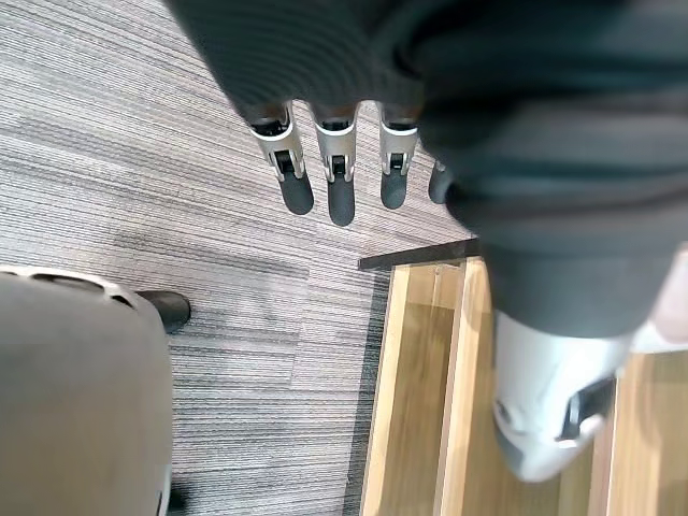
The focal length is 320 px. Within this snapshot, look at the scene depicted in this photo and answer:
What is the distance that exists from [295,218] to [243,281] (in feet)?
0.473

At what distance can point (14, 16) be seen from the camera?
1.379 ft

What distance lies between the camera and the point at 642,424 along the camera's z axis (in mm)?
250

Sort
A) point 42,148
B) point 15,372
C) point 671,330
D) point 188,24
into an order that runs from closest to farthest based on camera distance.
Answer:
1. point 188,24
2. point 15,372
3. point 671,330
4. point 42,148

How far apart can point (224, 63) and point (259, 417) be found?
0.585m

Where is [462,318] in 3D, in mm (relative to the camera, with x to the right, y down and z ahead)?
(137, 66, 411)

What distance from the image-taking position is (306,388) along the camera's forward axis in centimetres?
59.2

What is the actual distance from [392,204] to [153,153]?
0.469m

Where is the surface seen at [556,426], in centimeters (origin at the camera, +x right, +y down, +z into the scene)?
(4.7, 3.7, 7.5)

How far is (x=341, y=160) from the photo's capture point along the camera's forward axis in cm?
15.0

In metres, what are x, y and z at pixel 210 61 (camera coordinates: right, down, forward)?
(-0.031, -0.044, 0.070)

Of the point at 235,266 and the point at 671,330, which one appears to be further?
the point at 235,266

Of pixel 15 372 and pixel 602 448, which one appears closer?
pixel 15 372

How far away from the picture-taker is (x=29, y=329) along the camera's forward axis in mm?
136

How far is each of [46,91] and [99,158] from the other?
0.340 feet

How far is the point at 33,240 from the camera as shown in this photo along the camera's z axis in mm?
430

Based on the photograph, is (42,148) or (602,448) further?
(42,148)

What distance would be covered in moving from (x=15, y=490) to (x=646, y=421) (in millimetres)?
376

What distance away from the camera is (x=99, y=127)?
0.466 meters

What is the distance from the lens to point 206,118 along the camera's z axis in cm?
53.0

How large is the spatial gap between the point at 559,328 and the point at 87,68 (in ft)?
2.124

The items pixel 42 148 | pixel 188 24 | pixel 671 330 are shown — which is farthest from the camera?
pixel 42 148

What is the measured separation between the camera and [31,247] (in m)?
0.430
